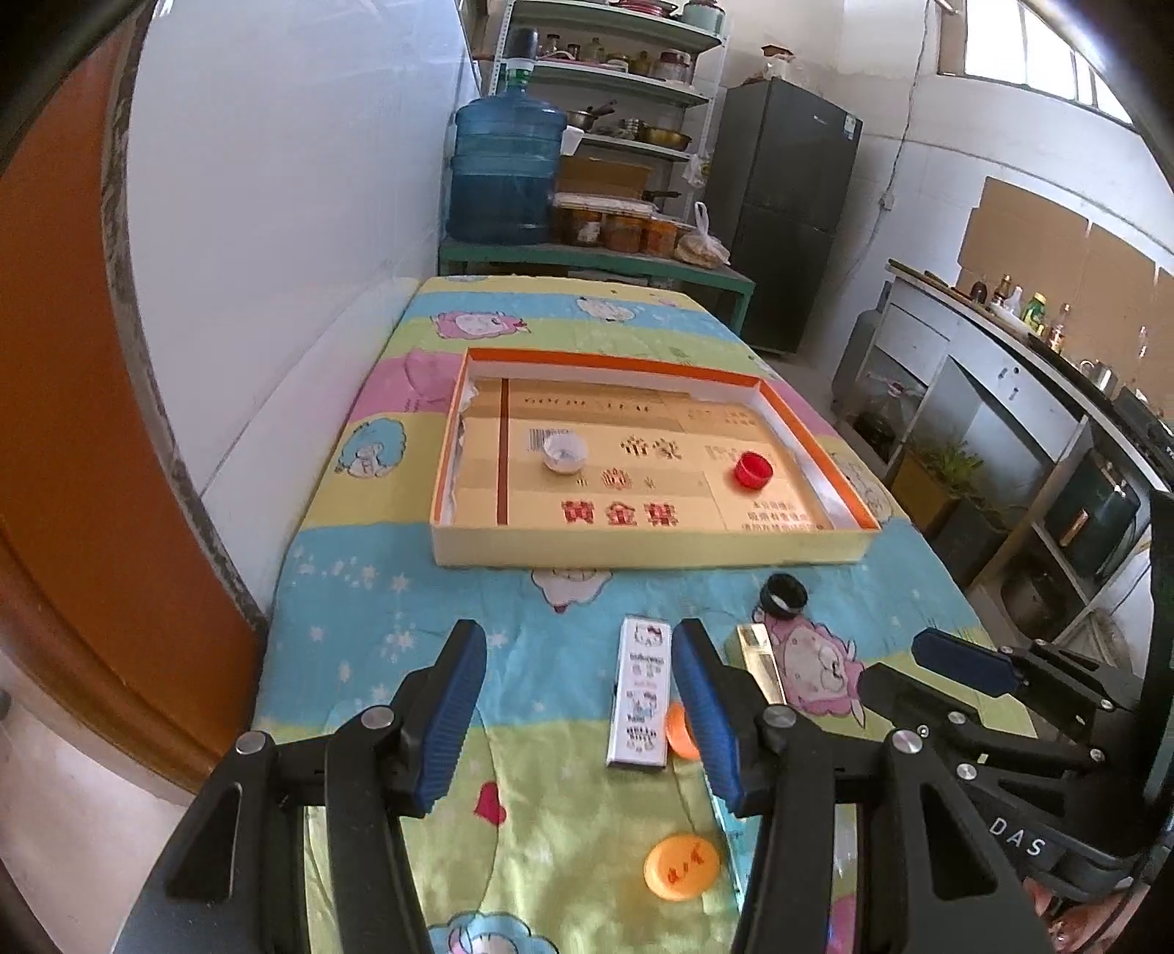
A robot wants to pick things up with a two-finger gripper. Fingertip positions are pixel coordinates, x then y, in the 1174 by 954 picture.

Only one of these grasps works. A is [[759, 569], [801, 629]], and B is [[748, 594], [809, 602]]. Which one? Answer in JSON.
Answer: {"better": "B", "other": "blocked"}

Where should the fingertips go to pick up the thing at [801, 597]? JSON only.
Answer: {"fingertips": [[740, 590], [817, 608]]}

